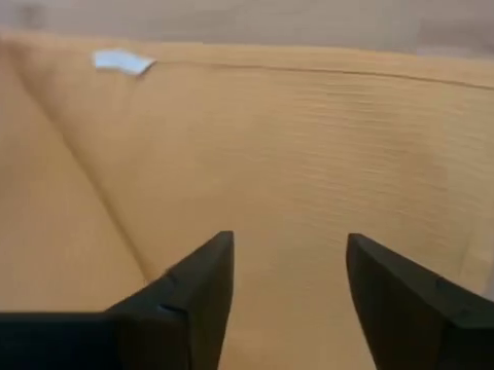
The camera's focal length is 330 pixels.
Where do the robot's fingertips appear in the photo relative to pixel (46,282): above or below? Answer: above
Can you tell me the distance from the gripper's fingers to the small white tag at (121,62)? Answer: 8.3 in
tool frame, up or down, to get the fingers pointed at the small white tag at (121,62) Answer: up
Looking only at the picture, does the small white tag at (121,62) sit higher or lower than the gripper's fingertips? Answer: higher
